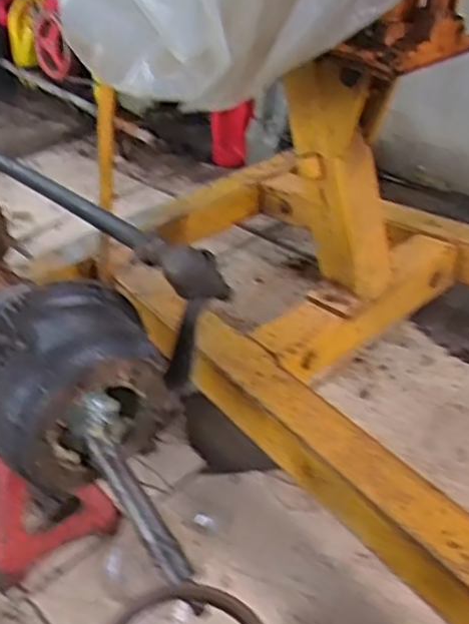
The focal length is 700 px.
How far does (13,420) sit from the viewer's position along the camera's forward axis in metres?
0.581

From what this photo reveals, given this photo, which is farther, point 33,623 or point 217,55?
point 33,623

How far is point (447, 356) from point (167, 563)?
0.734 metres

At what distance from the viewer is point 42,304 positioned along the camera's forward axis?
2.089 ft

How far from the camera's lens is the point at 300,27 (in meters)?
0.658

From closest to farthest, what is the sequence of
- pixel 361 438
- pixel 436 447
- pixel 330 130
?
pixel 361 438 < pixel 330 130 < pixel 436 447

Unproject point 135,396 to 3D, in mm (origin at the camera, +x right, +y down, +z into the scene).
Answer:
(-95, 78, 655)

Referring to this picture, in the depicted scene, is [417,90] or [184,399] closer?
[184,399]

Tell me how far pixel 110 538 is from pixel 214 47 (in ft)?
2.020

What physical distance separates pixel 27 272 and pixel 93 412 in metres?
0.558

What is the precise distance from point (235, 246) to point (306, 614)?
2.777 ft

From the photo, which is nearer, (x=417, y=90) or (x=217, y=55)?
(x=217, y=55)

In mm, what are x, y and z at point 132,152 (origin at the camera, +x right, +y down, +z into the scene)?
(-282, -438, 1868)

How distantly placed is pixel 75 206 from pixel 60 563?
0.451 m

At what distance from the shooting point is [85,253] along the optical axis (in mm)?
1149

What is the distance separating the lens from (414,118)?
160.4 cm

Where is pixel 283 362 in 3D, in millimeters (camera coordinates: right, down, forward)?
(62, 65, 938)

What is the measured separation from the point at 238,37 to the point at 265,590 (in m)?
0.627

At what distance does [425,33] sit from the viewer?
777mm

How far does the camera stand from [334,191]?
0.974 meters

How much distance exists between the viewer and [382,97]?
0.911 metres

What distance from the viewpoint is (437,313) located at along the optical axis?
1.268m

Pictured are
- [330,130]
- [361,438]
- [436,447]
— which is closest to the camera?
[361,438]
